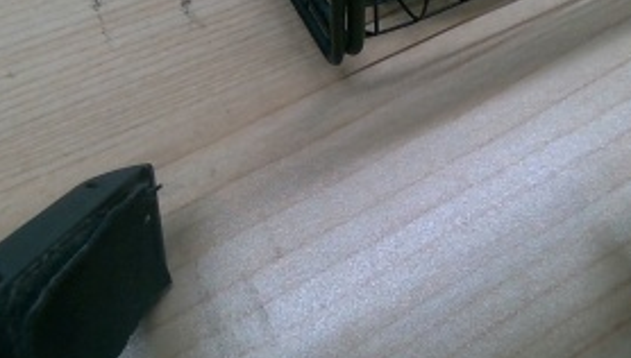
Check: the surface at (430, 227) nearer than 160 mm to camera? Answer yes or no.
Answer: Yes
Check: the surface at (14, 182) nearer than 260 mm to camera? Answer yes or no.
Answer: Yes
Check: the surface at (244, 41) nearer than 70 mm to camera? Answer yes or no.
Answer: No
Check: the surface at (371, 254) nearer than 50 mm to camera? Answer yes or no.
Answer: No
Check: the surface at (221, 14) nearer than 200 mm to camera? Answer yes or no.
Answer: Yes
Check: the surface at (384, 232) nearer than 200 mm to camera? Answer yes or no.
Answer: Yes
